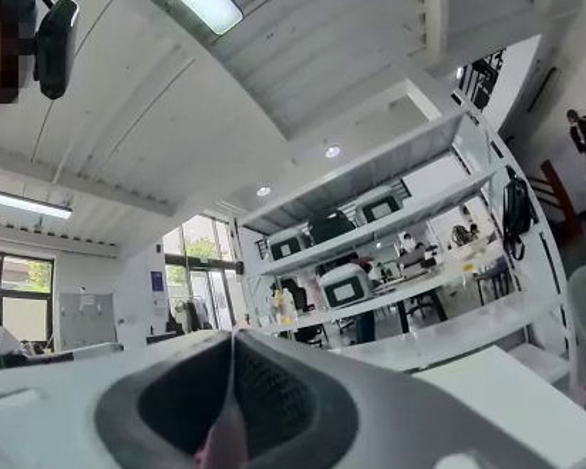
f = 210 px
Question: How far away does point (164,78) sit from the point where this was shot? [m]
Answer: 1.232

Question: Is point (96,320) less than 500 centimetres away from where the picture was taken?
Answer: Yes

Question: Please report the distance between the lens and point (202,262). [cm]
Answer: 571.6

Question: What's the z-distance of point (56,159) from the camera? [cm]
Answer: 125.3

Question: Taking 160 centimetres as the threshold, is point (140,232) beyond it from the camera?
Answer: Yes

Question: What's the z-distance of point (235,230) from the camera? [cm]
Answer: 170.2

